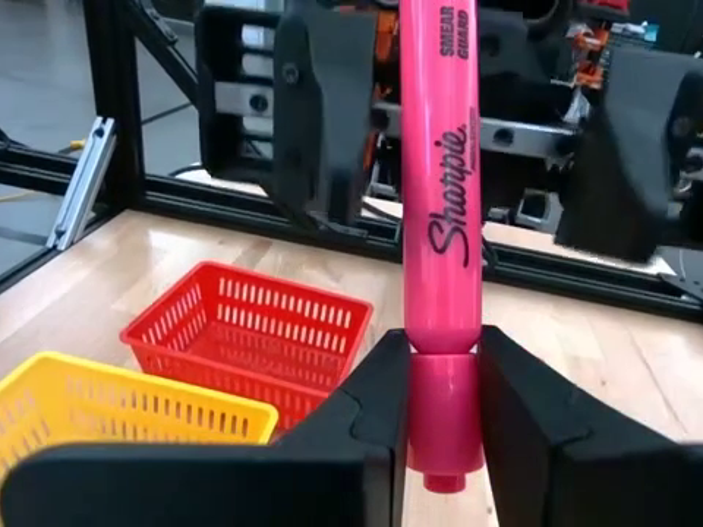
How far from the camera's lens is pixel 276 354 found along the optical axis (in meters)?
0.406

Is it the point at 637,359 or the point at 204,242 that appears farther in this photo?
the point at 204,242

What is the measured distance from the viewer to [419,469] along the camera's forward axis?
97 millimetres

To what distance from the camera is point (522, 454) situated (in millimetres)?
68

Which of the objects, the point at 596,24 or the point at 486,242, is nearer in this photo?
the point at 486,242

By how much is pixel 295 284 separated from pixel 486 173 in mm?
261

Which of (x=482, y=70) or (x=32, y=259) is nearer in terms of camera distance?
(x=482, y=70)

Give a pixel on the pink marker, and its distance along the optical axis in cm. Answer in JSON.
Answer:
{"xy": [441, 220], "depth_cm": 9.9}

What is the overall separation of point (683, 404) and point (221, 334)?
0.423 meters

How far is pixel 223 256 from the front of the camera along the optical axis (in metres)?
0.530

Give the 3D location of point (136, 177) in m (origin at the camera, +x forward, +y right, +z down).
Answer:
(0.576, -0.250, -0.100)

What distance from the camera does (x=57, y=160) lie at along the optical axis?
630 mm

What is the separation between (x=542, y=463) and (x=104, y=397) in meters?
0.303

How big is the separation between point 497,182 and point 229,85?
96 millimetres

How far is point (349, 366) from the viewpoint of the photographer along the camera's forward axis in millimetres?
326

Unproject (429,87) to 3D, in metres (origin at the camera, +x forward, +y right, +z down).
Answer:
(0.102, 0.017, -0.038)

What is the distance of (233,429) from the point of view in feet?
0.960

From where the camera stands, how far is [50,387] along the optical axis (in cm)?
30.1
